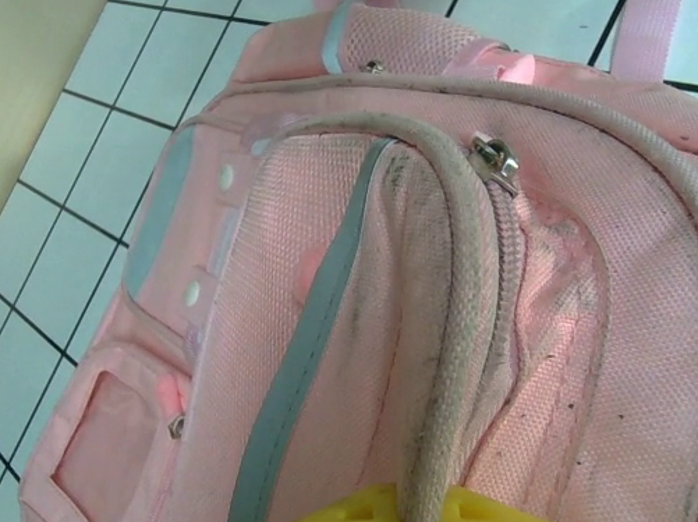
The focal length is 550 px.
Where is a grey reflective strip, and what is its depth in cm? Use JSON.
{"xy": [149, 241], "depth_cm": 31.2}
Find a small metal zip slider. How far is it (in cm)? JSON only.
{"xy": [492, 159], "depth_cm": 10.3}
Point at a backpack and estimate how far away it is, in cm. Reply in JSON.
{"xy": [436, 256], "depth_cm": 8.7}
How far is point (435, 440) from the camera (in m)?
0.08
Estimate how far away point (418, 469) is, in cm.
7.7
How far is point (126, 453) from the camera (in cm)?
28.9
